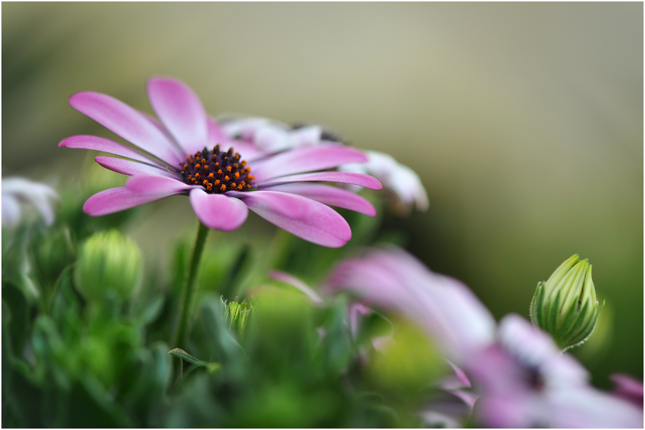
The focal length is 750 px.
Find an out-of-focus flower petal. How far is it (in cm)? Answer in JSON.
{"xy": [419, 298], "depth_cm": 10.6}
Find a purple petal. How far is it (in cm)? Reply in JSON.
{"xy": [327, 178], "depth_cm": 12.6}
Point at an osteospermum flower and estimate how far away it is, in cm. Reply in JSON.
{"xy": [218, 166], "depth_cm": 14.6}
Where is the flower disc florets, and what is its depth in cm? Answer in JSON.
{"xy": [217, 171], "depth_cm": 14.4}
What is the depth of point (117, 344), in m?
0.117
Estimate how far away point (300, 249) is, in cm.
19.7
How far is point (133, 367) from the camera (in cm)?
11.7
